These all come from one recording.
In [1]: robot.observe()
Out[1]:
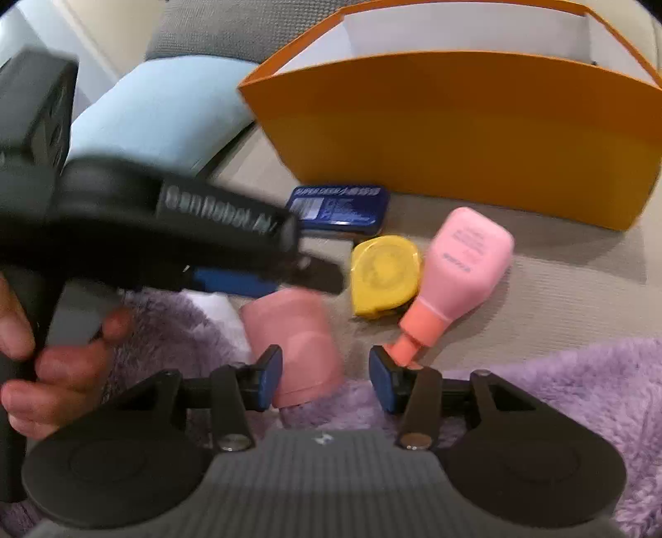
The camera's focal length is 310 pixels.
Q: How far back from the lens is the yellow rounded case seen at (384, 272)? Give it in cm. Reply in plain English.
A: The camera sees the yellow rounded case seen at (384, 272) at a depth of 21 centimeters.
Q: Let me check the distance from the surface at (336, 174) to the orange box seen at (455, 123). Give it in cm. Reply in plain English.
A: The direct distance between the surface at (336, 174) and the orange box seen at (455, 123) works out to 12 centimeters.
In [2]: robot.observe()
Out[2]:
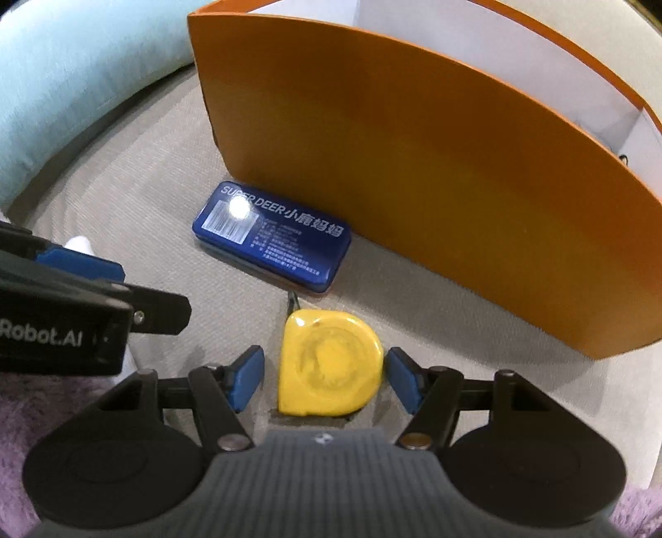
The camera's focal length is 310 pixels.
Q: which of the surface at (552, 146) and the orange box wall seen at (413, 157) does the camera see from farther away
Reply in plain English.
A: Of the pair the surface at (552, 146) and the orange box wall seen at (413, 157), the one farther out is the orange box wall seen at (413, 157).
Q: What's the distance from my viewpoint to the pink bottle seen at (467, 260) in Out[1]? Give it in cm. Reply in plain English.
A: The camera is separated from the pink bottle seen at (467, 260) in Out[1] by 17 centimeters.
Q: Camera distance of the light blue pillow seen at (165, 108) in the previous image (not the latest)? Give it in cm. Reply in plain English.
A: The light blue pillow seen at (165, 108) in the previous image (not the latest) is at a depth of 35 centimeters.
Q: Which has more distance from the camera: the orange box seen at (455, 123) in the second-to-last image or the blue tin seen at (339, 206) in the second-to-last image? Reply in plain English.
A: Of the blue tin seen at (339, 206) in the second-to-last image and the orange box seen at (455, 123) in the second-to-last image, the one with the larger depth is the blue tin.
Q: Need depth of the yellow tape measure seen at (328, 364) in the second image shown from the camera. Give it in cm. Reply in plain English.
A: The camera sees the yellow tape measure seen at (328, 364) in the second image shown at a depth of 12 centimeters.
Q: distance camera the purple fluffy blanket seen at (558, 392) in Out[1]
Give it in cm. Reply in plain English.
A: From where the picture was taken, the purple fluffy blanket seen at (558, 392) in Out[1] is about 13 centimeters away.
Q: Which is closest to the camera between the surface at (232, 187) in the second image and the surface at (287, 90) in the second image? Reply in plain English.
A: Between the surface at (232, 187) in the second image and the surface at (287, 90) in the second image, the one more in the foreground is the surface at (287, 90) in the second image.
